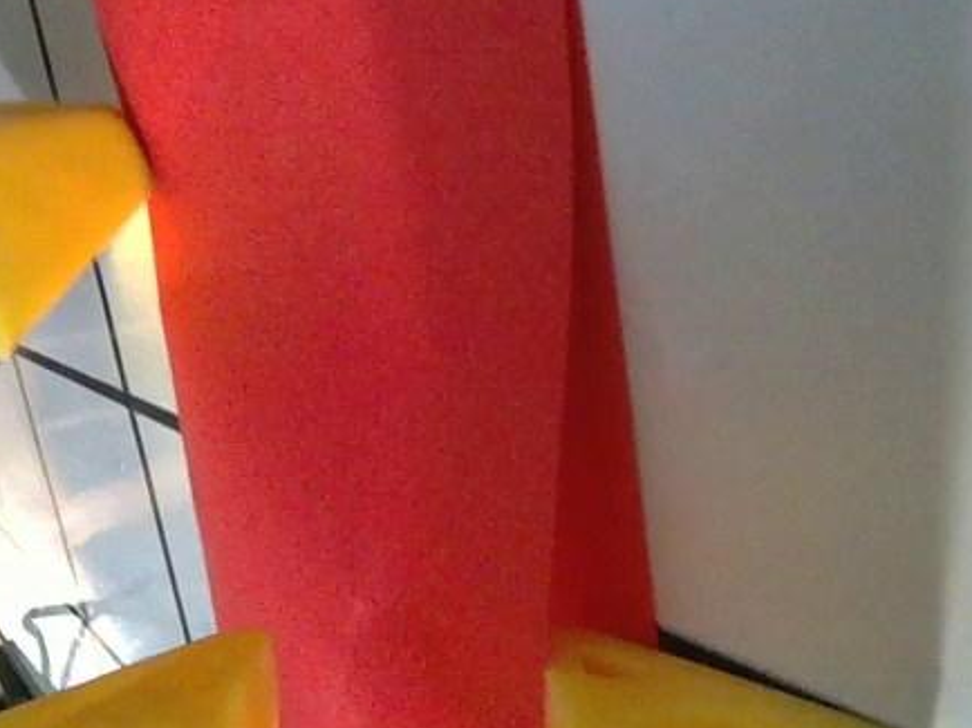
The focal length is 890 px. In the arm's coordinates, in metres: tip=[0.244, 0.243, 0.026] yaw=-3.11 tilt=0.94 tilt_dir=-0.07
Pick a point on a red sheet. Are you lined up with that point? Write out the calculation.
Red sheet: at (339, 19)
Spot straight below the gripper: (483, 619)
Offset right in the image ≈ -0.023 m
Offset up in the image ≈ 0.064 m
Image right, in the arm's axes = (cos(yaw), sin(yaw)) = (cos(-3.11), sin(-3.11)) = (-1.000, -0.032)
Image up, in the arm's axes = (-sin(yaw), cos(yaw)) = (0.032, -1.000)
Move = offset right × image right + offset up × image up = -0.023 × (-1.000, -0.032) + 0.064 × (0.032, -1.000) = (0.025, -0.063) m
Target = tip + move = (0.244, 0.243) + (0.025, -0.063) = (0.269, 0.180) m
Length of the move = √(0.025² + (-0.063)²) = 0.068 m
Lined up (within 0.02 m)? 0.068 ≥ 0.02, so no
